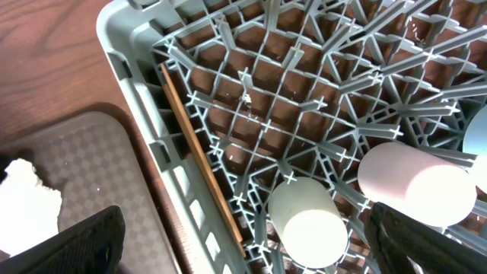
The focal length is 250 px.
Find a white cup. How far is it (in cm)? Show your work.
Position in the image: (304, 221)
Edge pixels: (279, 237), (336, 208)
Size in pixels = √((336 − 279)² + (237 − 208)²) = 64 px
Physical size ≈ 6.0 cm
Depth = focal length × physical size / size in pixels = 250 × 6.0 / 64 = 23.4 cm
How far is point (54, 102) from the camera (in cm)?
34.4
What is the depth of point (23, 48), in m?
0.342
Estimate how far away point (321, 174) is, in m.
0.315
